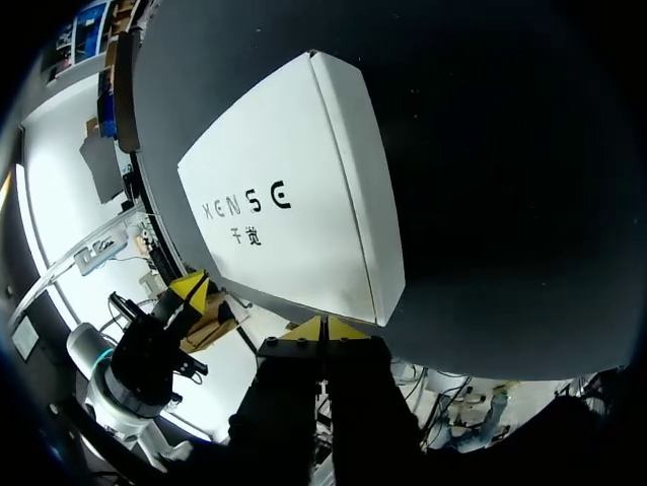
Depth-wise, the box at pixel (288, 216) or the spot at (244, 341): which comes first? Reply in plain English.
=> Weighing the box at pixel (288, 216) against the spot at (244, 341) for camera distance, the nearer is the box at pixel (288, 216).
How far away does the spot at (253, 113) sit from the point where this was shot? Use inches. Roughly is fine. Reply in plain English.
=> Seen from the camera, the spot at (253, 113) lies at a depth of 3 in.
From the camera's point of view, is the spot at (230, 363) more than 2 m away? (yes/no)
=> yes
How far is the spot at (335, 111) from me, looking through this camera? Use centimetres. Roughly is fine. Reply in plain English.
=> The depth of the spot at (335, 111) is 7 cm.
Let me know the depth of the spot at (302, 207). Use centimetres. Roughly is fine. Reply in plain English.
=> From the viewpoint of this photo, the spot at (302, 207) is 9 cm away.
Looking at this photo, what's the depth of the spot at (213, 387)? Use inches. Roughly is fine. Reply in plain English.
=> The depth of the spot at (213, 387) is 98 in.
